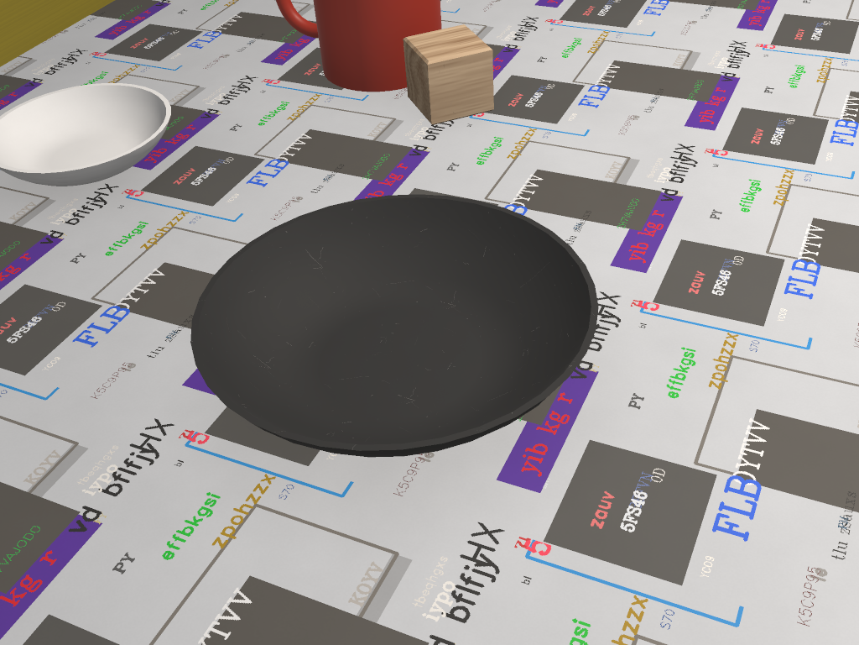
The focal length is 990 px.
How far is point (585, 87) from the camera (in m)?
0.65
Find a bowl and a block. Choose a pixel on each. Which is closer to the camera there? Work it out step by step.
Bowl: at (394, 324), depth: about 46.6 cm
Block: at (449, 74), depth: about 60.5 cm
Depths: 46.6 < 60.5
Closer to the camera: bowl
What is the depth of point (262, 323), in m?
0.46
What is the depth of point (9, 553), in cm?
37.9
